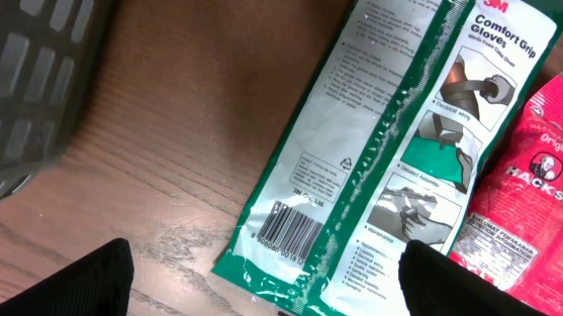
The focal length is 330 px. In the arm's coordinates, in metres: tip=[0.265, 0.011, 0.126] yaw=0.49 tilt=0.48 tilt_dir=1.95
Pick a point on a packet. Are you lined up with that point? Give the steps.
Packet: pixel (447, 38)
Where the gripper would land: (251, 195)
Gap right in the image ≈ 0.128 m
Gap up in the image ≈ 0.105 m
Image right, in the arm's axes = (cos(yaw), sin(yaw)) = (cos(0.49), sin(0.49)) = (0.882, 0.471)
Image up, in the arm's axes = (-sin(yaw), cos(yaw)) = (-0.471, 0.882)
Move = gap right × image right + gap up × image up = 0.128 × (0.882, 0.471) + 0.105 × (-0.471, 0.882) = (0.063, 0.153) m
Target = tip + move = (0.265, 0.011) + (0.063, 0.153) = (0.328, 0.164) m
Length of the move = √(0.063² + 0.153²) = 0.165 m
Lined up (within 0.02 m)? 0.165 ≥ 0.02, so no
